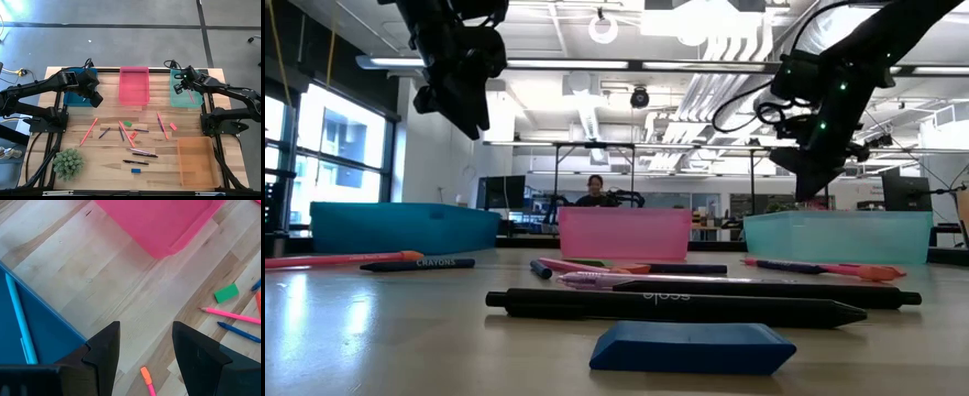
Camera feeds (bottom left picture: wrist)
**From the jaws, how far left or right is the light blue stick located at (x=20, y=325)? Round it. Don't use digits.**
Sixteen centimetres left

**Give the along-axis distance from the fingertip plane to the light blue stick located at (x=20, y=325). Round it. Don't use digits.**
Eleven centimetres

